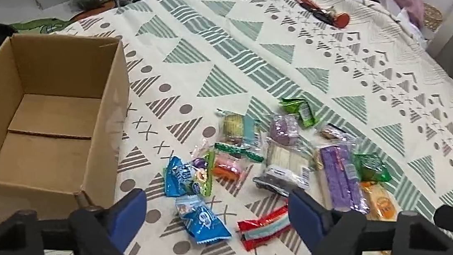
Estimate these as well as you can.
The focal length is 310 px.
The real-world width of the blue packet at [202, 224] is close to 3.0 cm.
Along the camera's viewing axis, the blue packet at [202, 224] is 27.5 cm out.
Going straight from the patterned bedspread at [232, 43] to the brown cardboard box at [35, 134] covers 36.3 cm.
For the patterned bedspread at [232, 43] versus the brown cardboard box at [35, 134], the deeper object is the patterned bedspread.
